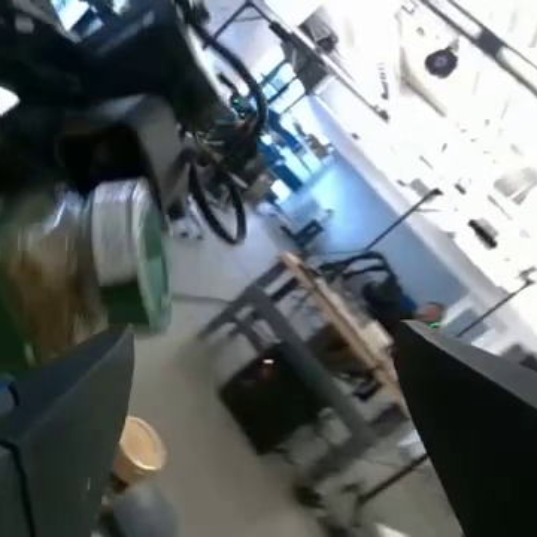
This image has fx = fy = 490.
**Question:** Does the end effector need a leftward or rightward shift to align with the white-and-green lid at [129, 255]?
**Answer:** Left.

